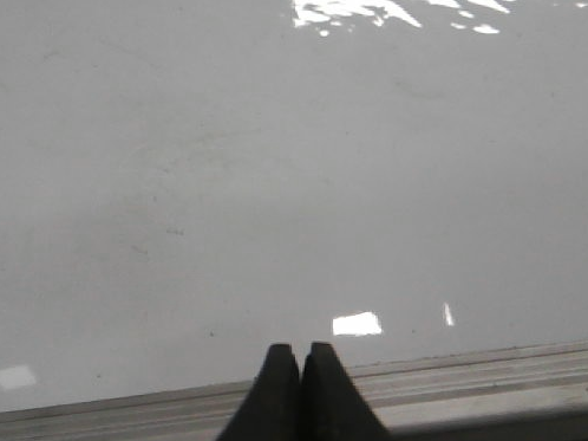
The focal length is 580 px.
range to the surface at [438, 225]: 186 millimeters
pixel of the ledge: [487, 375]
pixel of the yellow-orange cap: Yellow-orange cap not found
